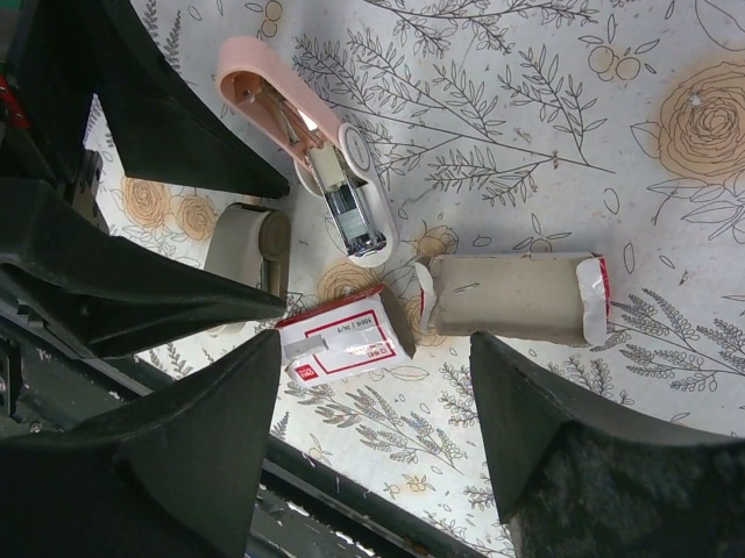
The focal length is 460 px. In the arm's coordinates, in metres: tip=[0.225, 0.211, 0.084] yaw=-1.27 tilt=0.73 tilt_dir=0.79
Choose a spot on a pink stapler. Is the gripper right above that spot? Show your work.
Pink stapler: pixel (334, 165)
Where the gripper would land: (434, 290)
Error right in the picture ≈ -0.043 m
Error up in the picture ≈ 0.056 m
Picture right, in the arm's axes = (cos(yaw), sin(yaw)) = (cos(-1.27), sin(-1.27)) = (0.296, -0.955)
Picture up, in the arm's axes = (-sin(yaw), cos(yaw)) = (0.955, 0.296)
Move = error right × picture right + error up × picture up = -0.043 × (0.296, -0.955) + 0.056 × (0.955, 0.296) = (0.041, 0.058) m
Goal = tip + move = (0.225, 0.211) + (0.041, 0.058) = (0.266, 0.269) m
Length of the move = √(0.041² + 0.058²) = 0.071 m
Lined up (within 0.02 m)? 0.071 ≥ 0.02, so no
